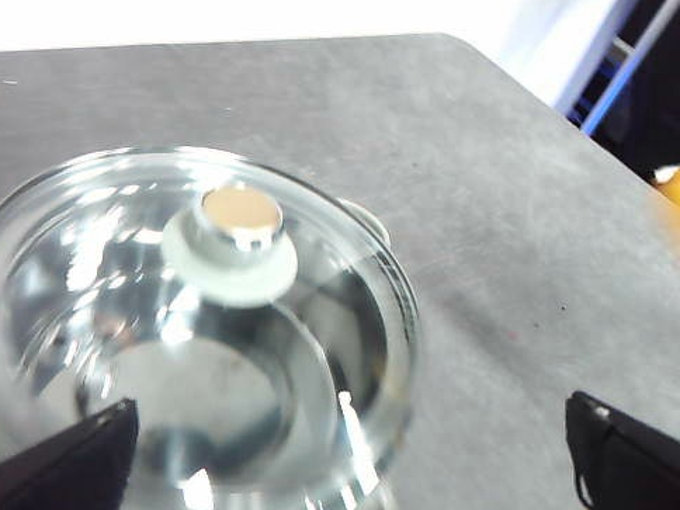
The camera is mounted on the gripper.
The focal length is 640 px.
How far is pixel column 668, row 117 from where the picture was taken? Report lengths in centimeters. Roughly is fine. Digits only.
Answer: 170
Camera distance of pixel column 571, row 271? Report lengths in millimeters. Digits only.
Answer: 722
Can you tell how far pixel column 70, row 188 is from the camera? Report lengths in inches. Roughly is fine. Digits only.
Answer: 15
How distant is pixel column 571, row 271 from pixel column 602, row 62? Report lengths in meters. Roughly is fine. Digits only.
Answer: 1.12
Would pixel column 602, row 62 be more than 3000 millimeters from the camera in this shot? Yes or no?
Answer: No.
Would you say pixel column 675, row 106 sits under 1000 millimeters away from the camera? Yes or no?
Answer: No.
